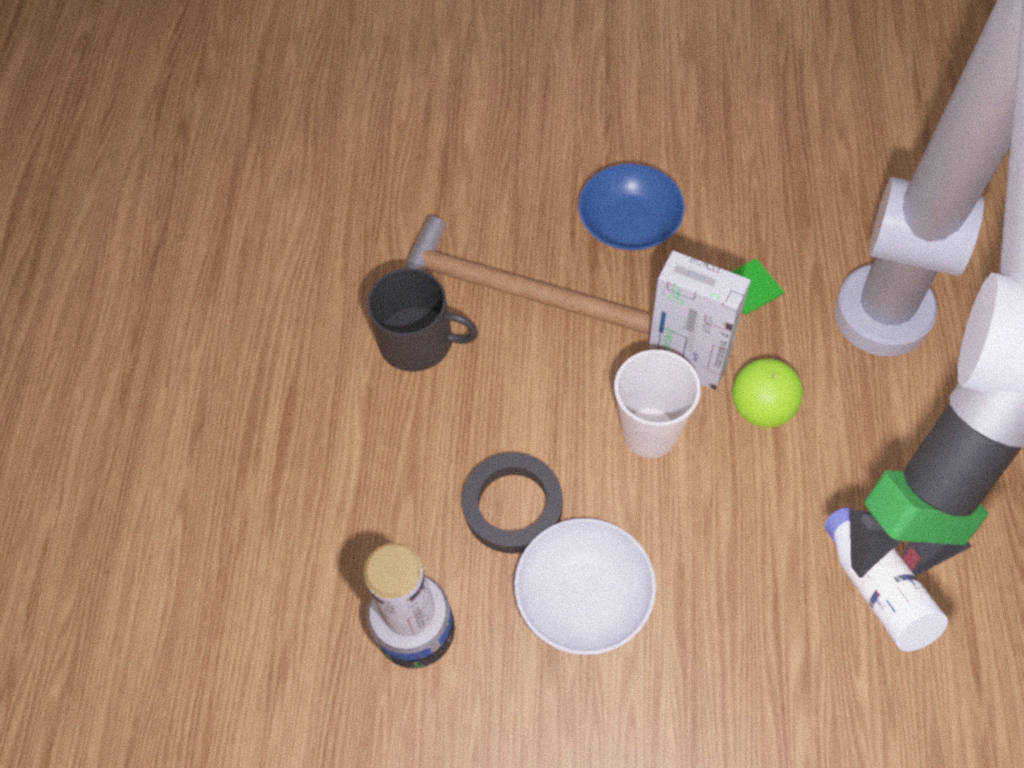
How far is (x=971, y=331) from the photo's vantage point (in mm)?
864

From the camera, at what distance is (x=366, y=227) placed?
1472 millimetres

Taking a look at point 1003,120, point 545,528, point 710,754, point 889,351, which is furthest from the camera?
point 889,351

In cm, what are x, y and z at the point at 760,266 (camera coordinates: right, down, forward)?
(30.7, -14.5, 141.7)

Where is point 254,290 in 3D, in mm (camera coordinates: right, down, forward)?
(-322, -117, 1434)

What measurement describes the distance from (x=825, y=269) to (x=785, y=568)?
39.5 centimetres

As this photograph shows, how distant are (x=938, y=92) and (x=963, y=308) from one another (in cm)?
34.0

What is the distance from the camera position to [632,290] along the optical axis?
4.635 feet

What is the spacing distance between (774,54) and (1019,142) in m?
0.808

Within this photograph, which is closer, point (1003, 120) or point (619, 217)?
point (1003, 120)

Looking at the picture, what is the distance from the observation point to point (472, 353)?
1.380 metres

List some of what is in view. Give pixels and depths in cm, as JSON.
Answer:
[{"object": "tile", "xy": [758, 286], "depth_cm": 140.4}, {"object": "hammer", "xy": [518, 283], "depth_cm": 139.4}]

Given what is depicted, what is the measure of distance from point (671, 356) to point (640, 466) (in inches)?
5.54

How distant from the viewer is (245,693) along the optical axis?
120.0 cm

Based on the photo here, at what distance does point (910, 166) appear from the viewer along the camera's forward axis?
4.871 ft

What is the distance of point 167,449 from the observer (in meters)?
1.335

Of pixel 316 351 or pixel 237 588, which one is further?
pixel 316 351

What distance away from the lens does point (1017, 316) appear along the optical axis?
802 mm
